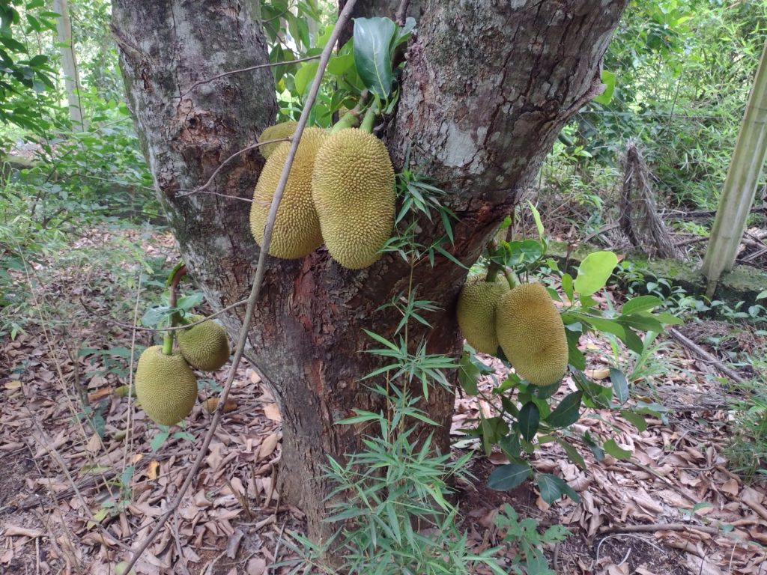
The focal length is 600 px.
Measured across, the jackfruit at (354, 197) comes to 16 cm.
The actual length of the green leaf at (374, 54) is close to 16 cm.
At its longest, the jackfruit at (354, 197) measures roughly 27 cm.
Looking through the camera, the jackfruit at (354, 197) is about 116 cm away.
